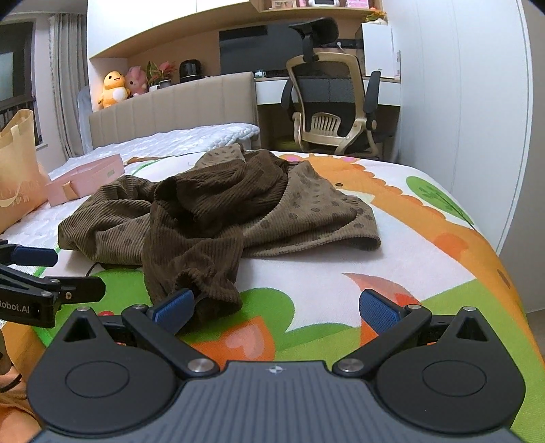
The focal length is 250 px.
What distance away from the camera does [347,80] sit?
1286mm

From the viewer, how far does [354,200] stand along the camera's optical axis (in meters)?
0.31

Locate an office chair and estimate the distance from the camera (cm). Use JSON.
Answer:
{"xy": [333, 102], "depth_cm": 139.5}

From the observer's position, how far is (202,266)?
191 mm

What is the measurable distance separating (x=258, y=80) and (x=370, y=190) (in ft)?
4.57

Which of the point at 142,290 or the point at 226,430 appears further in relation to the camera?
the point at 142,290

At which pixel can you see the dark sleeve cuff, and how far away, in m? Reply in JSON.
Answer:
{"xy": [208, 286], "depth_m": 0.175}

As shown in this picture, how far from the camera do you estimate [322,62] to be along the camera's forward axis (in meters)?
1.06

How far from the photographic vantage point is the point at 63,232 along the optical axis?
225 millimetres

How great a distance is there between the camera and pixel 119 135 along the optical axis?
1.64m

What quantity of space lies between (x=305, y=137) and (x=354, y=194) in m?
1.11

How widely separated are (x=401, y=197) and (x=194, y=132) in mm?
1218

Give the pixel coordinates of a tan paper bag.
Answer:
(17,170)

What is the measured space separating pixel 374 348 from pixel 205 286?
135 millimetres

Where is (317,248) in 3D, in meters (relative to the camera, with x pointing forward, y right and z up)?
(0.258, 0.042, -0.016)

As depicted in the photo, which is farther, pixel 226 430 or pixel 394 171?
pixel 394 171

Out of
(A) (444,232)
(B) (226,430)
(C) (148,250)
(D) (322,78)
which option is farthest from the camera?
(D) (322,78)

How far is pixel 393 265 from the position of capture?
0.22m

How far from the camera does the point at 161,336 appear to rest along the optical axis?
69 millimetres

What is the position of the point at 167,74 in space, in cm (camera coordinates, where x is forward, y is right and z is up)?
(156.9, -84.2, 122.3)
